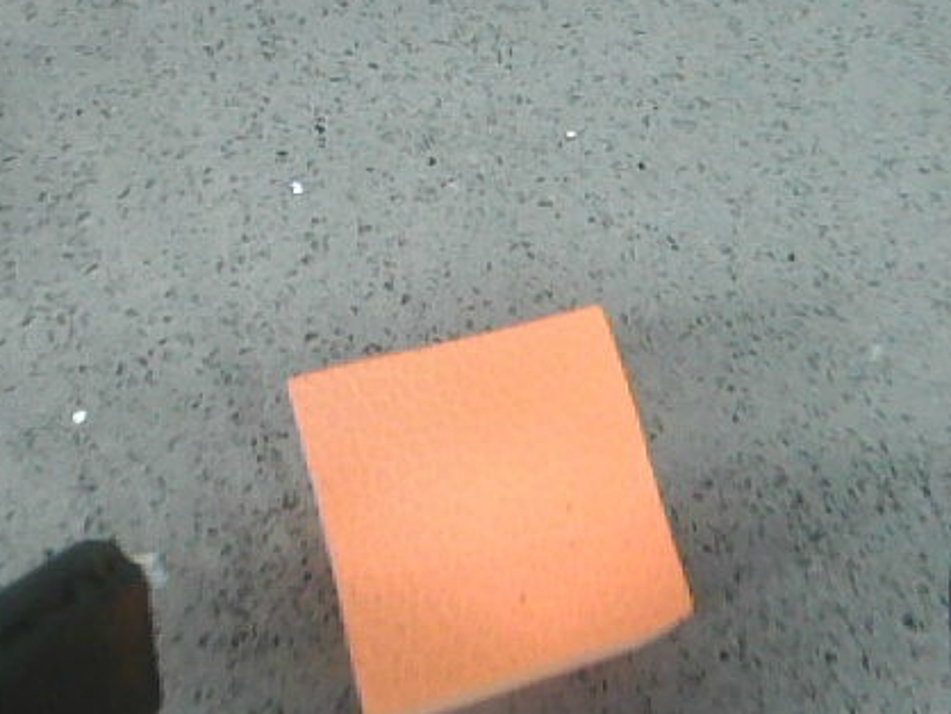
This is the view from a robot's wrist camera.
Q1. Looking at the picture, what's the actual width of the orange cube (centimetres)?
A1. 5.7 centimetres.

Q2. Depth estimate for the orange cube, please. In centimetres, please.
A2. 19.0 centimetres.

